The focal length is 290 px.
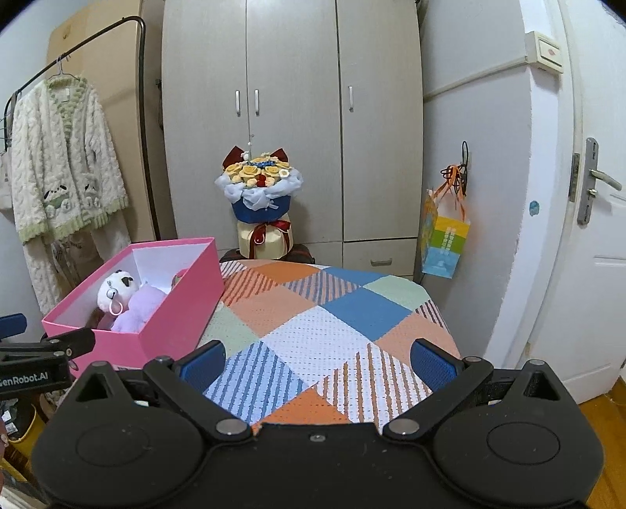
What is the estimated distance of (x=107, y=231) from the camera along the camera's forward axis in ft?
3.532

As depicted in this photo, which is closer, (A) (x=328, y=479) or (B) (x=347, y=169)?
(A) (x=328, y=479)

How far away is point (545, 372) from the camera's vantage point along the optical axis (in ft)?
0.227

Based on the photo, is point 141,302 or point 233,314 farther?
point 233,314

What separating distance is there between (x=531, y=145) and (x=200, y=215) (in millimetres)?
1154

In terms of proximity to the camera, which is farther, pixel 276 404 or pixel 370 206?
pixel 370 206

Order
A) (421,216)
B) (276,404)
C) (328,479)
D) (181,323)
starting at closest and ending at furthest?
1. (328,479)
2. (276,404)
3. (181,323)
4. (421,216)

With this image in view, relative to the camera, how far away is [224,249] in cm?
119.2

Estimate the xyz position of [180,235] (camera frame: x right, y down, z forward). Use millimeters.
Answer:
(-572, -172, 1136)

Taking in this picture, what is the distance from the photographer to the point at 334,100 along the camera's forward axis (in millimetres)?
967

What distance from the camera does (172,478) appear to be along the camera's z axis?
38 millimetres

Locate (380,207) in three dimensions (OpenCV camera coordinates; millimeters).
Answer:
(267, -284, 1180)

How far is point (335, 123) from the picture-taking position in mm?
1010

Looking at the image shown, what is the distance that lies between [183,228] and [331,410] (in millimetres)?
1057

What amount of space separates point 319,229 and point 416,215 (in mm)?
432

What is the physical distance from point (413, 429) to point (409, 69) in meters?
1.280

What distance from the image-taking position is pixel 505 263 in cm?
63.1

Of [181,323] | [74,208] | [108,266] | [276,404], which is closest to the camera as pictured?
[276,404]

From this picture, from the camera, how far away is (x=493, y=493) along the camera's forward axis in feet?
0.103

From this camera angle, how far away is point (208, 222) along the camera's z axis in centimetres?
113.2

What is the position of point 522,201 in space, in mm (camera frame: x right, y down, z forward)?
(482, -175, 542)

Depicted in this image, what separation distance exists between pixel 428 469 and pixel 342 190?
115.8 centimetres

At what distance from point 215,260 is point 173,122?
80.1cm
